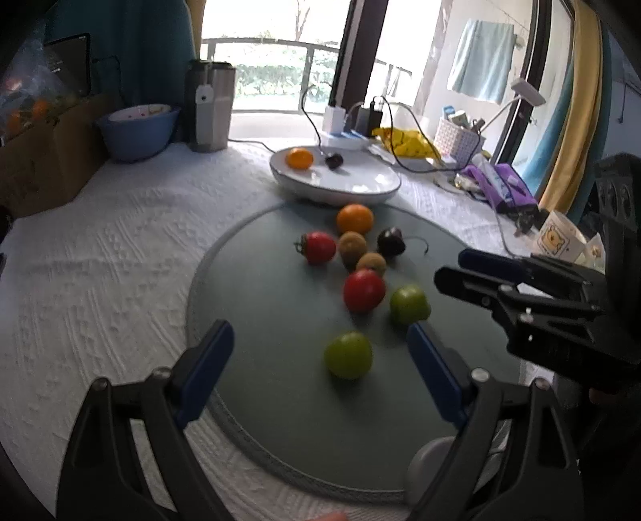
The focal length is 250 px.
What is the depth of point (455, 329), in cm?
17.8
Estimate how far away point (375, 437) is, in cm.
11.2
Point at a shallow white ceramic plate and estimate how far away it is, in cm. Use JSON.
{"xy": [363, 180], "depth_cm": 34.9}
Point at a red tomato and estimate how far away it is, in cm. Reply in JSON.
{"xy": [363, 290], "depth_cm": 16.4}
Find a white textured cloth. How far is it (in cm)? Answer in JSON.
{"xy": [123, 237], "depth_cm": 18.9}
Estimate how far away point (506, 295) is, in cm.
9.6
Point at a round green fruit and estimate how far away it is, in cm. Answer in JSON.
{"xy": [348, 355], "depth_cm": 12.7}
